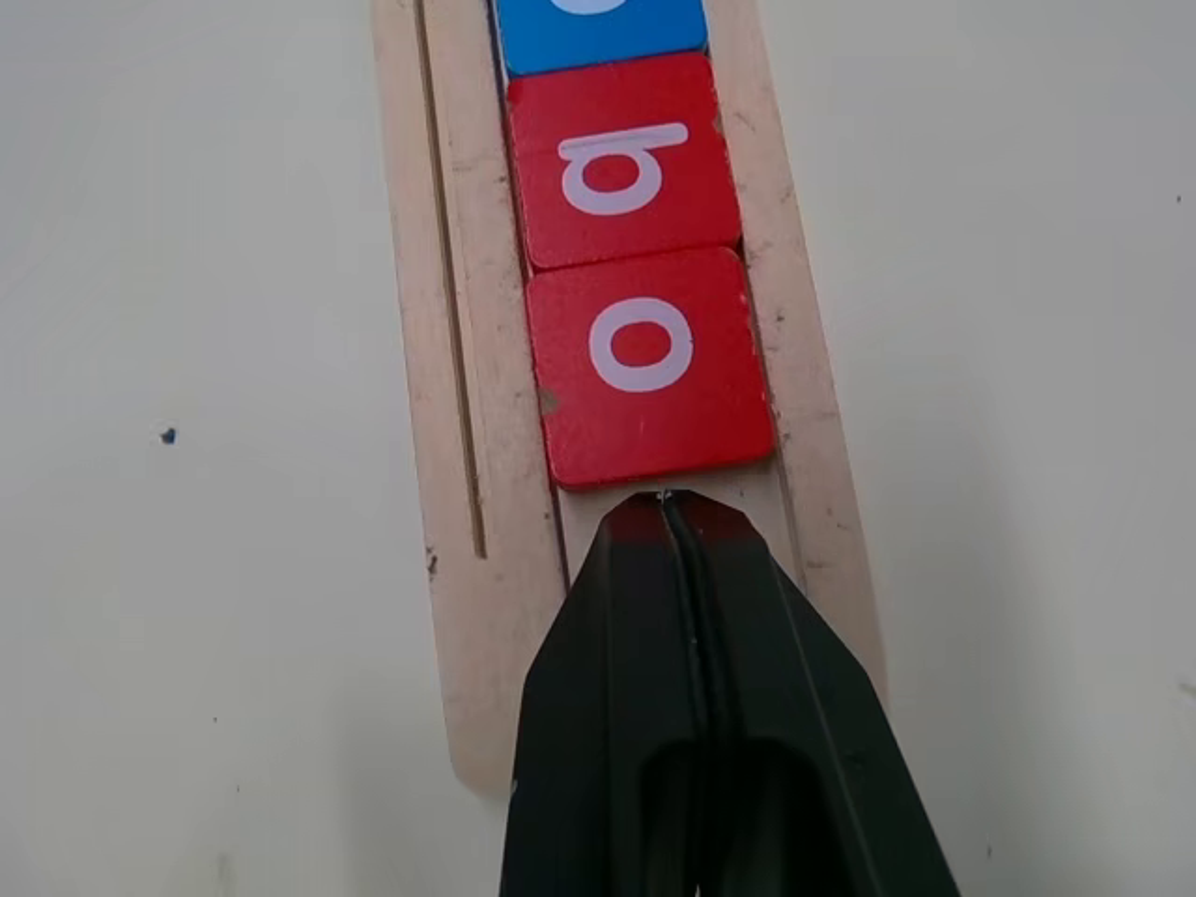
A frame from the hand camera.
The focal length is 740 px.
[INFO] the red block at 617,144 width (real): 3.2 centimeters
[INFO] the red block at 617,144 camera distance: 11.1 centimeters
